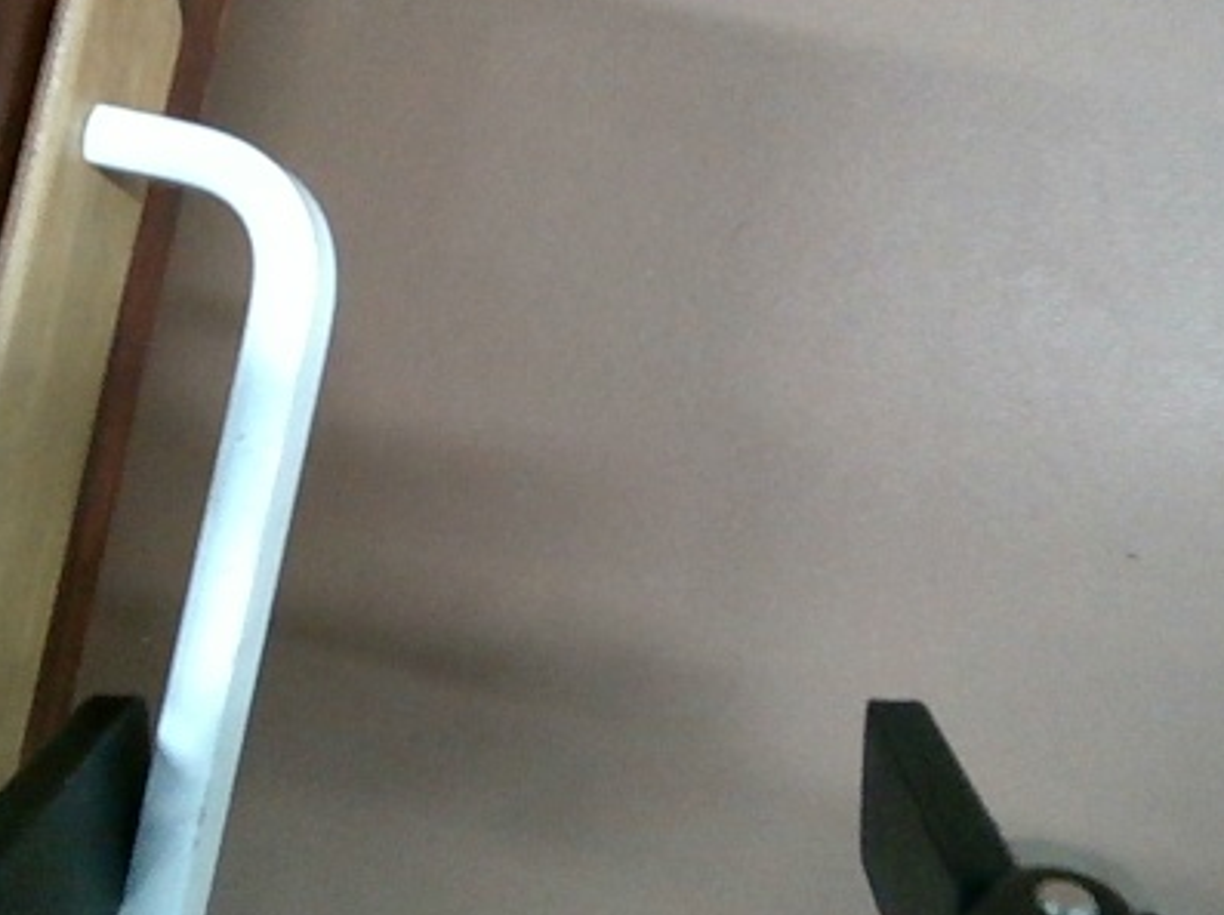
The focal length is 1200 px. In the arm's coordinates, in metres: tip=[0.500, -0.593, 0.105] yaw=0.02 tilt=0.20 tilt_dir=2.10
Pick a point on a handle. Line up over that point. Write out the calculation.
Handle: at (257, 482)
Spot straight below the gripper: (592, 620)
Gap right in the picture ≈ -0.024 m
Gap up in the picture ≈ 0.041 m
Picture right, in the arm's axes = (cos(yaw), sin(yaw)) = (cos(0.02), sin(0.02)) = (1.000, 0.020)
Picture up, in the arm's axes = (-sin(yaw), cos(yaw)) = (-0.020, 1.000)
Move = gap right × picture right + gap up × picture up = -0.024 × (1.000, 0.020) + 0.041 × (-0.020, 1.000) = (-0.025, 0.041) m
New position = tip + move = (0.500, -0.593) + (-0.025, 0.041) = (0.475, -0.552) m
Length of the move = √((-0.025)² + 0.041²) = 0.048 m
Already lined up (within 0.02 m)? 0.048 ≥ 0.02, so no
